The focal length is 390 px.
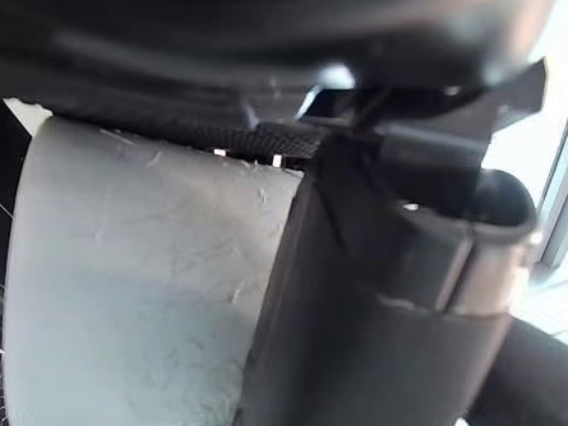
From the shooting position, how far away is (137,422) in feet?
0.264

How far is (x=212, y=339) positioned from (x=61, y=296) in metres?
0.032

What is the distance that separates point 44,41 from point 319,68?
0.110 ft

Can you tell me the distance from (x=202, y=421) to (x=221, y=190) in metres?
0.052

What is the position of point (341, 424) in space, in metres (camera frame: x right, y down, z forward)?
(0.009, 0.033, 0.059)

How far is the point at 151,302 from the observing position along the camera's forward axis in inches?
3.09

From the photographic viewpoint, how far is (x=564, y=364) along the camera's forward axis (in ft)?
0.232

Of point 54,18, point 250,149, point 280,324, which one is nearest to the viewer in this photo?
point 54,18

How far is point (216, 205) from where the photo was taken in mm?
84

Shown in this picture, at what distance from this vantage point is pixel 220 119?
6.1 cm

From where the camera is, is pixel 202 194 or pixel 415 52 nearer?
pixel 415 52

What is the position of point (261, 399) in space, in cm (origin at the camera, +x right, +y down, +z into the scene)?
(-0.4, 3.5, 7.0)

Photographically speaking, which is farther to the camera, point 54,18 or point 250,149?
point 250,149

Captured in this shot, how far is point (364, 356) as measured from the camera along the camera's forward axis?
0.176 feet

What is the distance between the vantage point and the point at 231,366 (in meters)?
0.082

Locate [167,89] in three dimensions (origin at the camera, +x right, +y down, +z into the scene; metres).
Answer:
(-0.016, -0.017, 0.053)

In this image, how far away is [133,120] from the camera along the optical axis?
7.6 centimetres

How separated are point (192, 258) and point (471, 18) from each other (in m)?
0.061

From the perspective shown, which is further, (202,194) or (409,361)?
(202,194)

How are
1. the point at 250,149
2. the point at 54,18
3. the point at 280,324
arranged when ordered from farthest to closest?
the point at 250,149
the point at 280,324
the point at 54,18

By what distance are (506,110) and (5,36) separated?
0.070 meters

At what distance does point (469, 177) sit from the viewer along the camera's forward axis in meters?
0.059

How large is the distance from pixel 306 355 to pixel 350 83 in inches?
1.58
